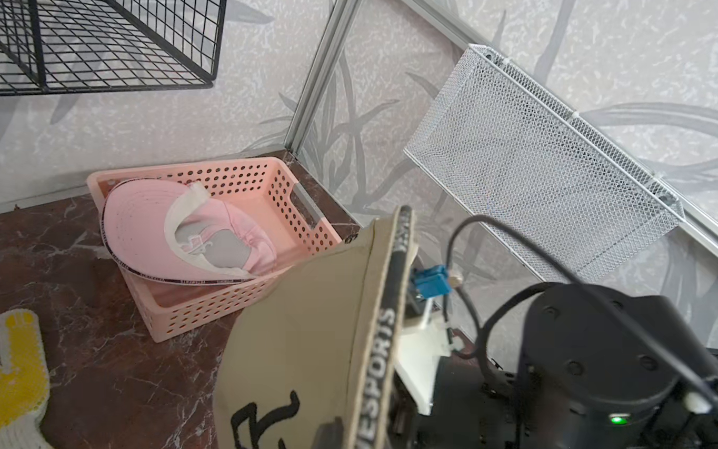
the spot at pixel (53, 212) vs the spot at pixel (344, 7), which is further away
the spot at pixel (344, 7)
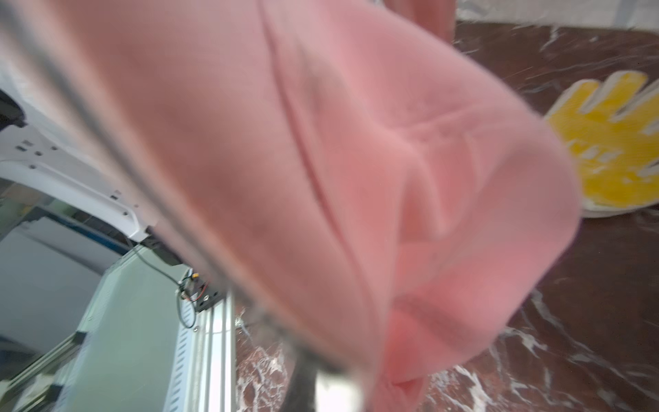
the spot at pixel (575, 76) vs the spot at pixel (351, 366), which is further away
the spot at pixel (575, 76)
